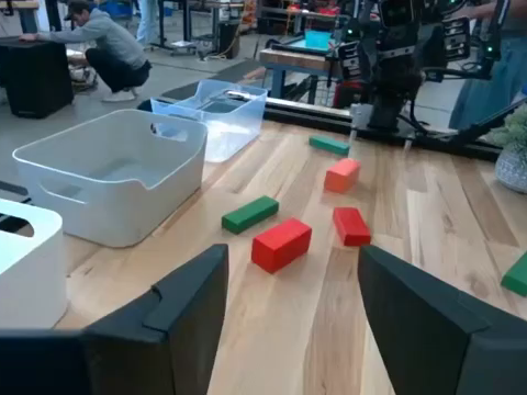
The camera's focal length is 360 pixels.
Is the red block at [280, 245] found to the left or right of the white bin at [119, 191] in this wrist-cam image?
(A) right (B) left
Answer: (A) right
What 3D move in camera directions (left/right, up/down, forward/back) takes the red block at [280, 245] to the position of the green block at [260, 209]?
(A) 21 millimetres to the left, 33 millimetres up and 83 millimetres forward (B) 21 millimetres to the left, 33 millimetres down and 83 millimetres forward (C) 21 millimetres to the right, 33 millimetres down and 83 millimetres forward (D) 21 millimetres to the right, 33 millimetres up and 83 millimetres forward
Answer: (A) 21 millimetres to the left, 33 millimetres up and 83 millimetres forward
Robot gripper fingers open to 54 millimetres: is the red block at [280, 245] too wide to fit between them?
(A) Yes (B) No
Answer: (B) No
